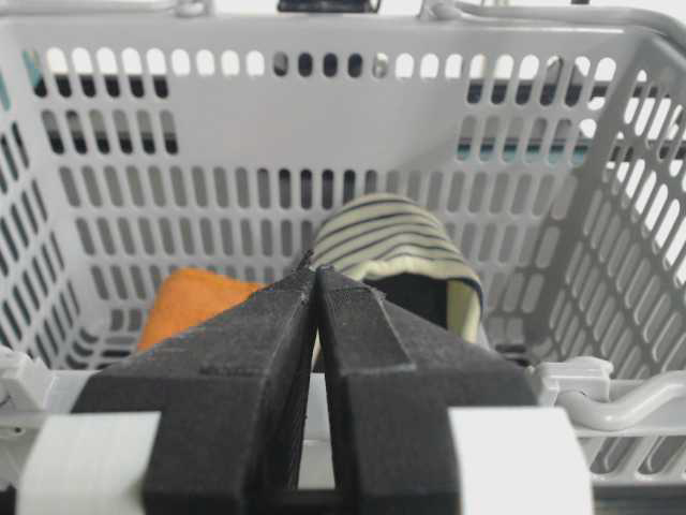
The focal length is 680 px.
[request] Can you see the tall basket walls? Format: JSON
[reply] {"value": true}
[request] From the camera's point of view, which is nearer: point (420, 145) or point (530, 287)? Format: JSON
[reply] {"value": "point (420, 145)"}
[request] Please report the distance between the lens and the slipper. (in metres) Format: JSON
[reply] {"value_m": 0.417}
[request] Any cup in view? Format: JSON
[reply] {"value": false}
